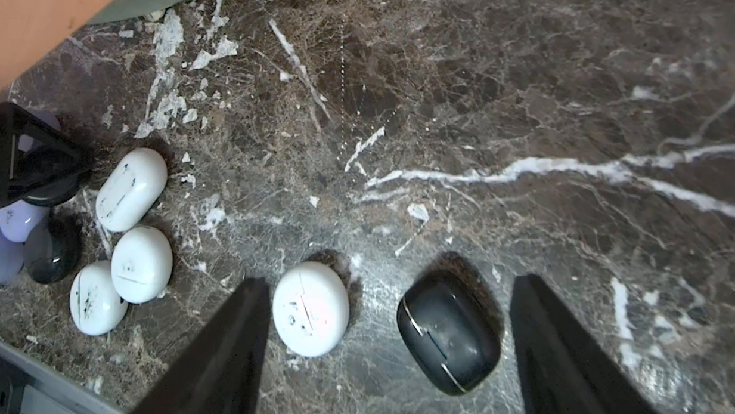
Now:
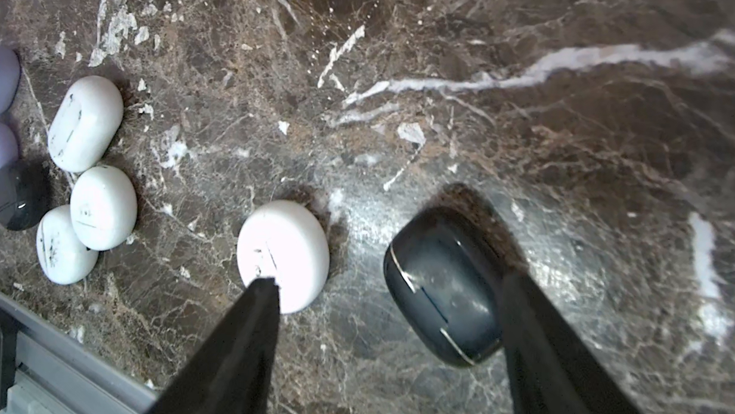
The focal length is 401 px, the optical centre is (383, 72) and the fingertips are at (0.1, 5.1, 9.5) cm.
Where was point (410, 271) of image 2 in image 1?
[419, 318]
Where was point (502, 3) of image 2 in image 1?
[486, 122]
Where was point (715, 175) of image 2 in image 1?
[626, 251]
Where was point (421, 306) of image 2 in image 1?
[426, 346]
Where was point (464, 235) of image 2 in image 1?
[459, 291]
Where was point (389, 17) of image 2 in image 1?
[404, 123]
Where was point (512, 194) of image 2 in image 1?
[493, 261]
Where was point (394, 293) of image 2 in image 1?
[405, 336]
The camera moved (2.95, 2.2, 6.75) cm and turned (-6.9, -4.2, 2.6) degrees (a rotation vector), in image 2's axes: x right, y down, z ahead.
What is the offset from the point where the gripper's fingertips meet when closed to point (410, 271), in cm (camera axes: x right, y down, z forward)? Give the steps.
In image 1: (419, 318)
Lens distortion: small
Without the rotation = (419, 318) rotated by (6.9, 4.2, -2.6) degrees = (455, 255)
Shift in x = 455 − 410 = 45 px
Pixels from centre = 455 − 383 = 72 px
Depth = (focal length × move right − pixels from centre × move ahead) / shift = (401 × 2.95 − 72 × 6.75) / 45 = (1182.95 − 486) / 45 = 696.95 / 45 = 15.5 cm
Right of the camera ≈ 1.0 cm
Down from the camera ≈ 7.1 cm
Offset = (right, down, depth) − fingertips = (1.0, 7.1, 15.5) − (0.1, 5.1, 9.5) = (0.9, 2.0, 6.0) cm
Between the fingers? no
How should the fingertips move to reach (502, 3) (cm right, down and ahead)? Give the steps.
In image 1: (486, 122)
Lens distortion: small, but non-square pixels can throw off triangulation
Depth by eye ≈ 16.6 cm
Right of the camera ≈ 4.9 cm
Down from the camera ≈ -2.7 cm
Offset = (right, down, depth) − fingertips = (4.9, -2.7, 16.6) − (0.1, 5.1, 9.5) = (4.8, -7.8, 7.1) cm
Between the fingers? no
